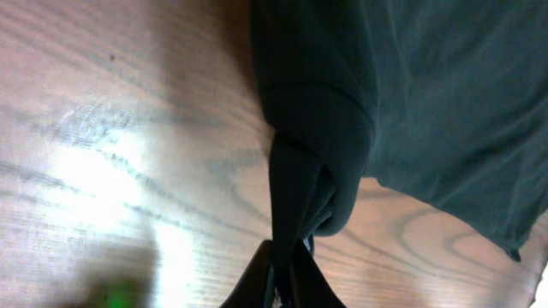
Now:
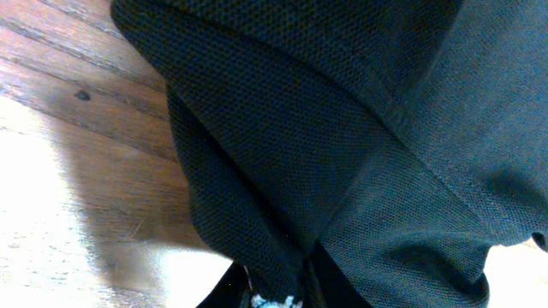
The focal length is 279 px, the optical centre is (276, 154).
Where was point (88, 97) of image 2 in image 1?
[114, 59]
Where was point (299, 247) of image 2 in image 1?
on the gripper
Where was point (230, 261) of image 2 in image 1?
[171, 147]
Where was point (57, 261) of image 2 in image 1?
[89, 134]
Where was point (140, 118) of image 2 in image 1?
[134, 69]
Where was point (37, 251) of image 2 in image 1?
[81, 127]
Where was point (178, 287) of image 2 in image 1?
[144, 159]
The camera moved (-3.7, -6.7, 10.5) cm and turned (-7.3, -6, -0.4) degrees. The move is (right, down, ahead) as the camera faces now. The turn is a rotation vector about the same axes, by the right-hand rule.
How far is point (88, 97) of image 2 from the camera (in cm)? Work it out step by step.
Match in image 1: (114, 59)
Lens distortion: small
Without the rotation = (114, 59) rotated by (7.3, 6, 0.4) degrees = (145, 23)
Shift in y = 23 - 97 = -74 px
Pixels from centre = 23 - 154 = -131 px
Depth = (focal length * move down - pixels from centre * move ahead) / shift = (279 * (-6.7) - (-131) * 10.5) / (-74) = (-1869.3 - (-1375.5)) / (-74) = -493.8 / (-74) = 6.7 cm
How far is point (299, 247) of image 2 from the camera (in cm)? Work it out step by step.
Match in image 1: it moves with the camera, so can't triangulate
Depth by eye ~ 8.0 cm
